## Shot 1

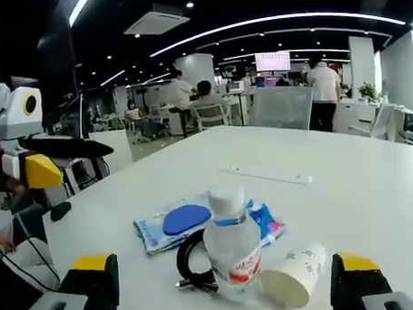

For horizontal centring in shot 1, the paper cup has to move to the left.
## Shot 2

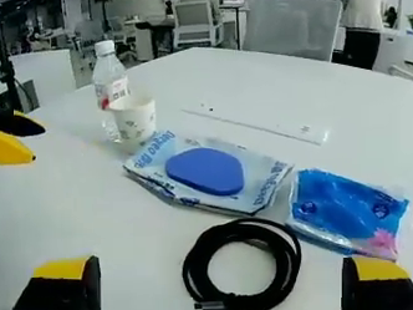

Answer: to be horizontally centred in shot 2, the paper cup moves right.
